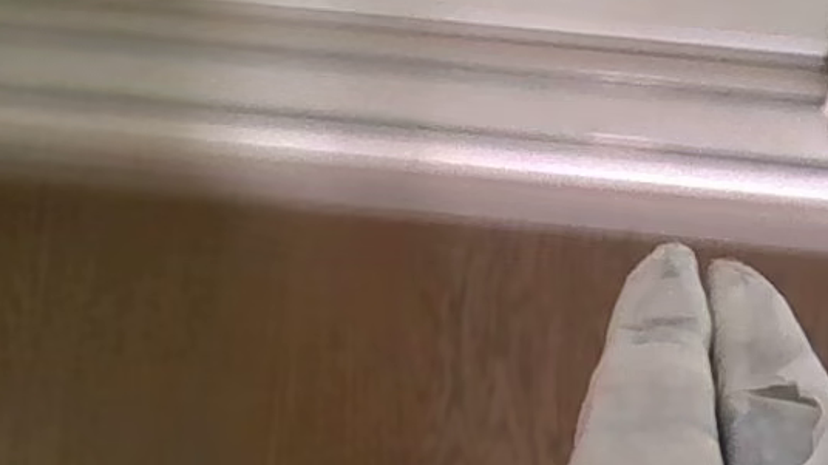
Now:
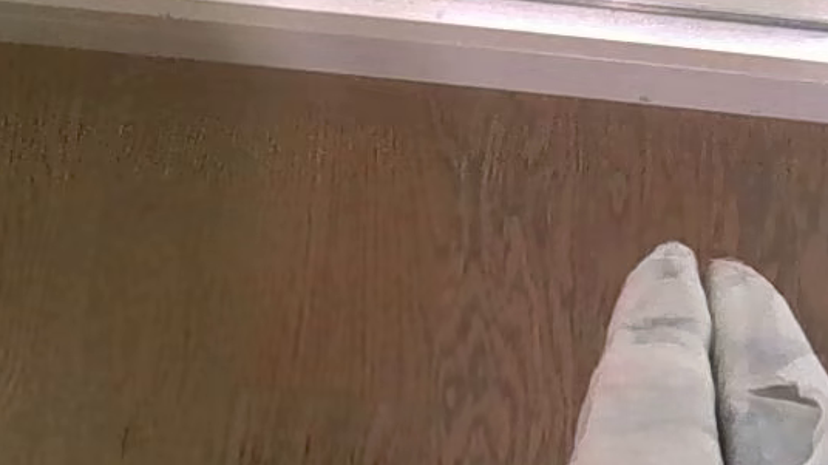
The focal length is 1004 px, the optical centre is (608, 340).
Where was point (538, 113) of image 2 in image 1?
[523, 246]
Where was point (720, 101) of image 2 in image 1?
[711, 233]
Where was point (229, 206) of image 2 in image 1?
[204, 346]
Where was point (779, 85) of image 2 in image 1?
[772, 221]
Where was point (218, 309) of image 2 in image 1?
[193, 456]
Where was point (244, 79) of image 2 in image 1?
[220, 212]
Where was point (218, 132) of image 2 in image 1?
[193, 268]
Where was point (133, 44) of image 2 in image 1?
[104, 177]
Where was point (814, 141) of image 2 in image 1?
[809, 272]
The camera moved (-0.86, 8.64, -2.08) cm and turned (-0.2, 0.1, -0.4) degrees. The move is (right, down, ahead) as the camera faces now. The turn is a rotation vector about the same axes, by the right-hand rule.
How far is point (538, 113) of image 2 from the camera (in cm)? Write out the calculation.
In image 1: (523, 246)
Lens distortion: small
Without the rotation = (523, 246) rotated by (0.2, -0.1, 0.4) degrees = (522, 242)
Shift in y = 242 - 113 = 129 px
Pixels from centre = 242 - 340 = -98 px
Depth = (focal length * move down - pixels from centre * move ahead) / shift = (1004 * 8.64 - (-98) * (-2.08)) / 129 = (8674.56 - 203.84) / 129 = 8470.72 / 129 = 65.7 cm
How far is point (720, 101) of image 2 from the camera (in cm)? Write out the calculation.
In image 1: (711, 233)
Lens distortion: small
Without the rotation = (711, 233) rotated by (0.2, -0.1, 0.4) degrees = (710, 230)
Shift in y = 230 - 101 = 129 px
Pixels from centre = 230 - 340 = -110 px
Depth = (focal length * move down - pixels from centre * move ahead) / shift = (1004 * 8.64 - (-110) * (-2.08)) / 129 = (8674.56 - 228.8) / 129 = 8445.76 / 129 = 65.5 cm
